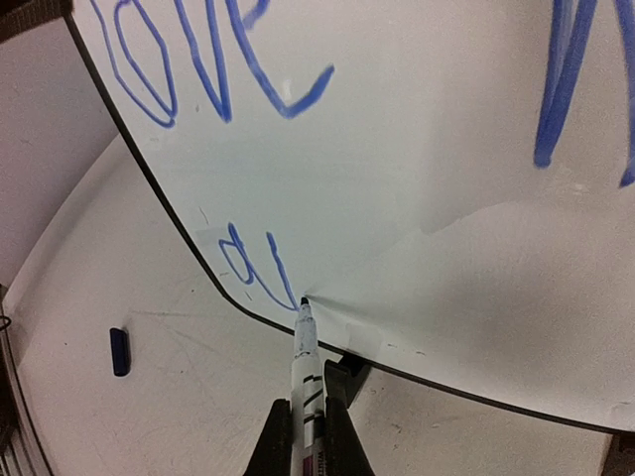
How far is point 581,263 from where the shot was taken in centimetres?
6.4

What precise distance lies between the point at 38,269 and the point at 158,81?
456 mm

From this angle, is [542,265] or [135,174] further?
[135,174]

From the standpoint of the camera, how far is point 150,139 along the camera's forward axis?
11.6cm

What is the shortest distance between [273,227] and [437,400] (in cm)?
12.5

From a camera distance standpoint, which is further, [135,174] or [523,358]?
[135,174]

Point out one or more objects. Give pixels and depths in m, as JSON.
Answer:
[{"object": "white marker", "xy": [304, 373], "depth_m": 0.101}]

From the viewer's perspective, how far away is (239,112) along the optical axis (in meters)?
0.086

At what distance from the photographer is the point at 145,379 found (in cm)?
22.7

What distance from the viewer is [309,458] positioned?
74 mm

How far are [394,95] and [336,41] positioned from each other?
0.053 ft

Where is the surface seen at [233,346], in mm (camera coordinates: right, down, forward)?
(-51, 72, 216)

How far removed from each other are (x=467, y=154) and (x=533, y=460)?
0.162 m

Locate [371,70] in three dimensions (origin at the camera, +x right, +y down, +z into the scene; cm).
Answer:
(1.2, -3.3, 6.2)

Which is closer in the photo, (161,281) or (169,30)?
(169,30)

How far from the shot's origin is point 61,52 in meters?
0.364

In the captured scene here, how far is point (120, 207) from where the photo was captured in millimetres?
356

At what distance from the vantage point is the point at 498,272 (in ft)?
0.268
